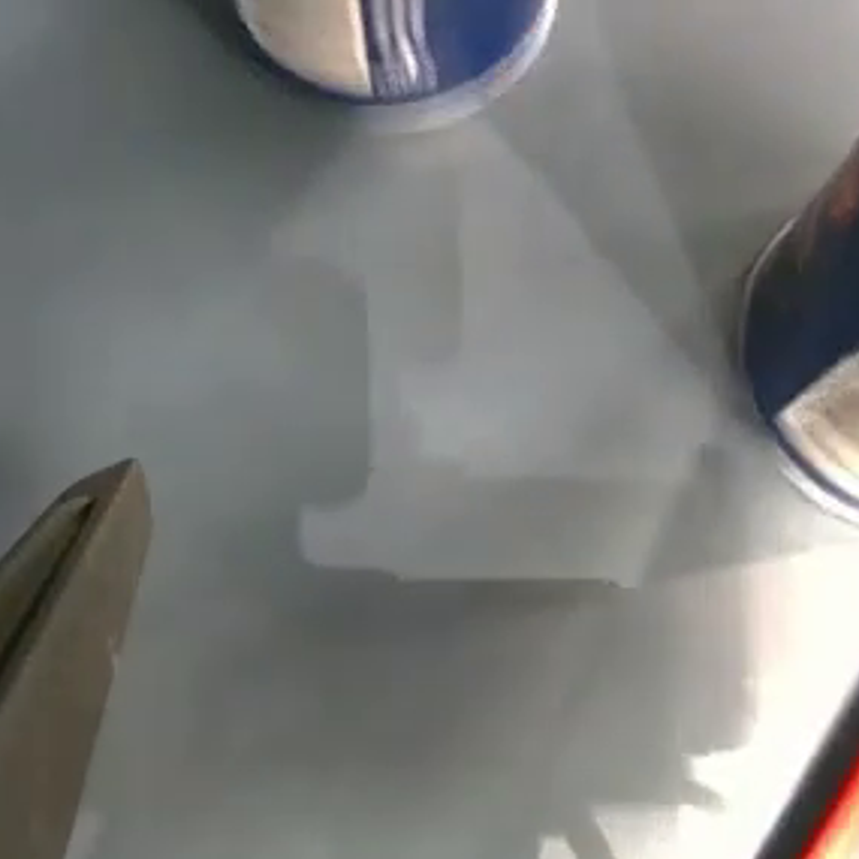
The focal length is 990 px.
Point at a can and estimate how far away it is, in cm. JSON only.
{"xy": [414, 49], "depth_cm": 17.7}
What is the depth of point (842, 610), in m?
0.183
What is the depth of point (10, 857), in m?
0.087
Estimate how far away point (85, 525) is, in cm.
10.9
